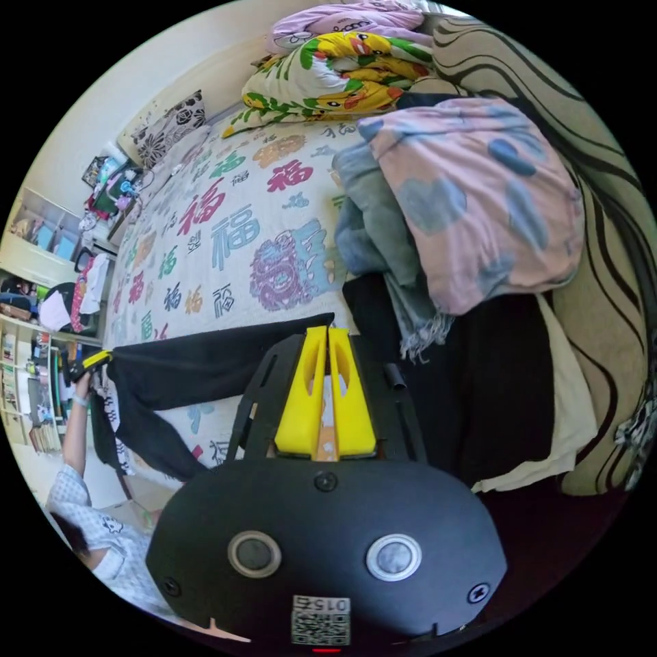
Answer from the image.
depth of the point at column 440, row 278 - 17.6 centimetres
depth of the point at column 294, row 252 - 33.3 centimetres
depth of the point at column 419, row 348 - 24.2 centimetres
